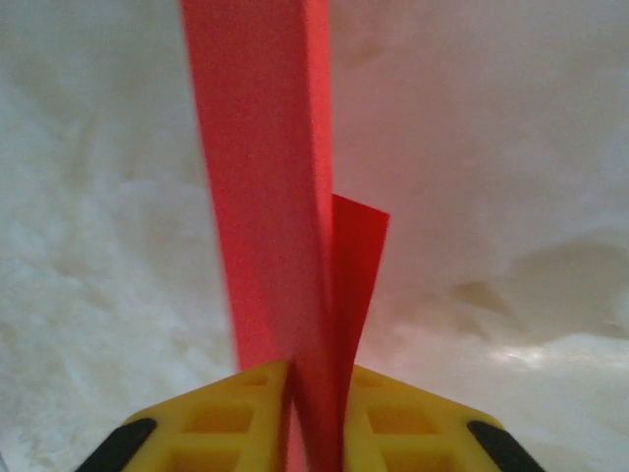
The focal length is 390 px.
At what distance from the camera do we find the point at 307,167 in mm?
107

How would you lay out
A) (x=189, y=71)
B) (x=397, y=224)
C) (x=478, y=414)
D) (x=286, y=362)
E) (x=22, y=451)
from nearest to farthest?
(x=478, y=414)
(x=286, y=362)
(x=397, y=224)
(x=189, y=71)
(x=22, y=451)

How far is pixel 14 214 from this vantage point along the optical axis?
22.5cm

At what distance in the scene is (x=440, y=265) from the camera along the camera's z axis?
0.106m

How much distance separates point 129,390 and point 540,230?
0.221m

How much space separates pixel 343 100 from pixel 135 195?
0.337 ft

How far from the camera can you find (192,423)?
0.068 meters

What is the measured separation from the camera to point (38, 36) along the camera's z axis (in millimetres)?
164

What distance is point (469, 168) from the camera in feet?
0.312

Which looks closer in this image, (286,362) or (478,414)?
(478,414)

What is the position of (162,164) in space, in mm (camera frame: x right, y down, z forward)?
(-56, -29, 149)

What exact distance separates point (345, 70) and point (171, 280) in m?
0.115

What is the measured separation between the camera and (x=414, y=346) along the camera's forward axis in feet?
0.388

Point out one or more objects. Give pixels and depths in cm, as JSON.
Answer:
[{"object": "paper plane", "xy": [266, 197], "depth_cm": 12.0}]

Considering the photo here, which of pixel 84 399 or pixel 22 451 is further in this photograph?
pixel 22 451

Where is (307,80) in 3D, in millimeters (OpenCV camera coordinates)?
(0, -42, 102)

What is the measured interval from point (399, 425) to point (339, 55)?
0.294 feet

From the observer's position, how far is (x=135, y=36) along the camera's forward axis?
137 millimetres
